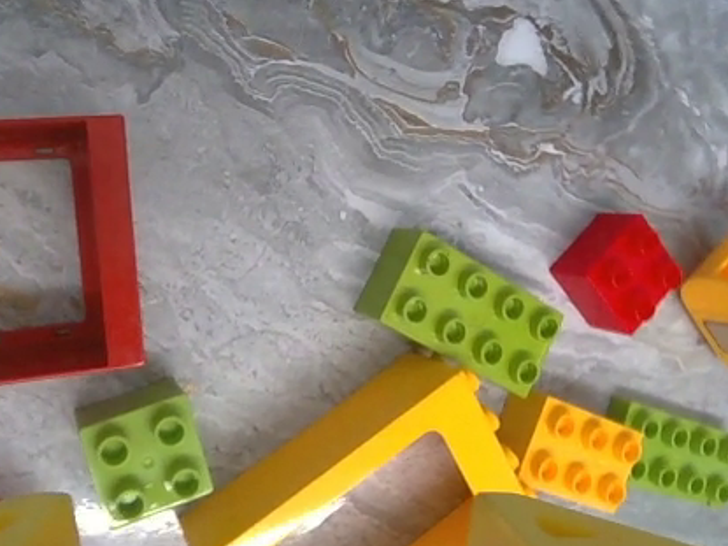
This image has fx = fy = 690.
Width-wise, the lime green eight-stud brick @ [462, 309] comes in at 32 mm.
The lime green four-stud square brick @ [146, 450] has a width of 31 mm.
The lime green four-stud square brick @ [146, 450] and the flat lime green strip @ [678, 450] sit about 209 mm from each other.
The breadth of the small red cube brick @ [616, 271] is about 37 mm.
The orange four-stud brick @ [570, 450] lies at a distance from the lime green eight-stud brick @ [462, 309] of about 69 mm.
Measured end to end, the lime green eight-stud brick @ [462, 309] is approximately 66 mm.
